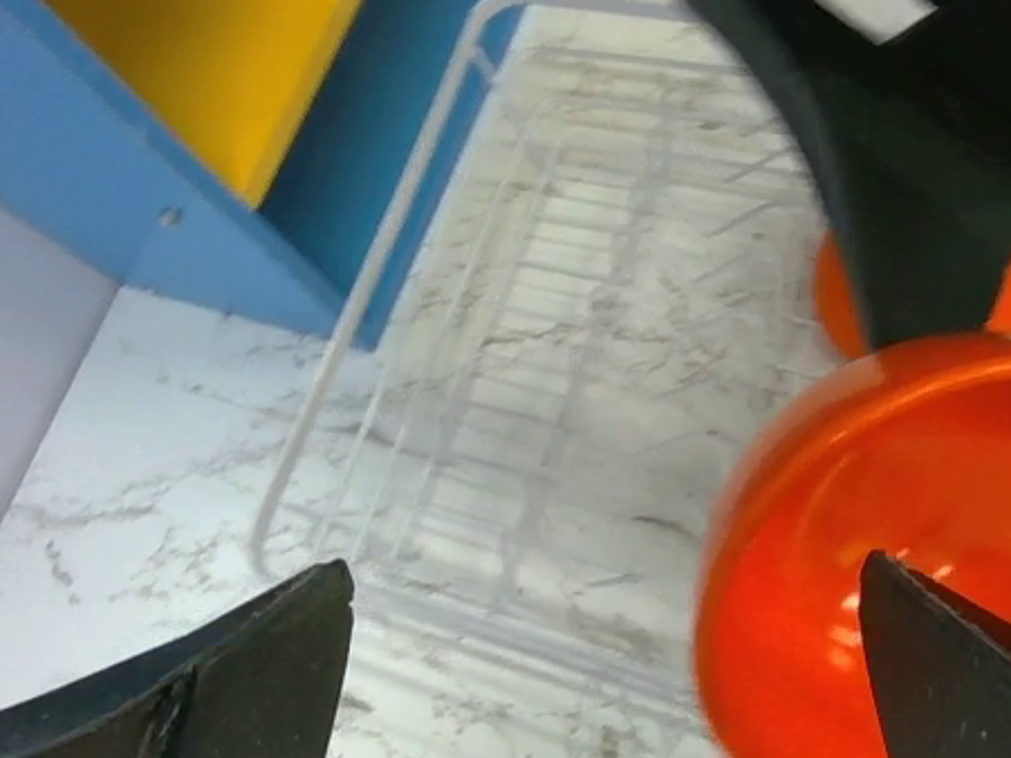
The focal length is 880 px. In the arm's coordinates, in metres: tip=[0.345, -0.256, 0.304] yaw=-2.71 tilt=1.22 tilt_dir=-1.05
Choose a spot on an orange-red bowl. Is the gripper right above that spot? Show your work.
Orange-red bowl: pixel (971, 456)
Where the gripper would land: (751, 702)
Offset right in the picture ≈ 0.069 m
Offset up in the picture ≈ 0.031 m
Picture right, in the arm's axes = (cos(yaw), sin(yaw)) = (cos(-2.71), sin(-2.71)) = (-0.908, -0.418)
Picture up, in the arm's axes = (-sin(yaw), cos(yaw)) = (0.418, -0.908)
Move = offset right · picture right + offset up · picture up = 0.069 · (-0.908, -0.418) + 0.031 · (0.418, -0.908) = (-0.050, -0.057) m
Goal = tip + move = (0.345, -0.256) + (-0.050, -0.057) = (0.295, -0.313) m
Length of the move = √((-0.050)² + (-0.057)²) = 0.076 m
Lined up (within 0.02 m)? 0.076 ≥ 0.02, so no
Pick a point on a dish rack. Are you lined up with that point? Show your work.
Dish rack: pixel (514, 467)
Where the gripper would land: (751, 702)
Offset right in the picture ≈ -0.119 m
Offset up in the picture ≈ 0.125 m
Picture right, in the arm's axes = (cos(yaw), sin(yaw)) = (cos(-2.71), sin(-2.71)) = (-0.908, -0.418)
Picture up, in the arm's axes = (-sin(yaw), cos(yaw)) = (0.418, -0.908)
Move = offset right · picture right + offset up · picture up = -0.119 · (-0.908, -0.418) + 0.125 · (0.418, -0.908) = (0.160, -0.064) m
Goal = tip + move = (0.345, -0.256) + (0.160, -0.064) = (0.505, -0.320) m
Length of the move = √(0.160² + (-0.064)²) = 0.172 m
Lined up (within 0.02 m)? 0.172 ≥ 0.02, so no
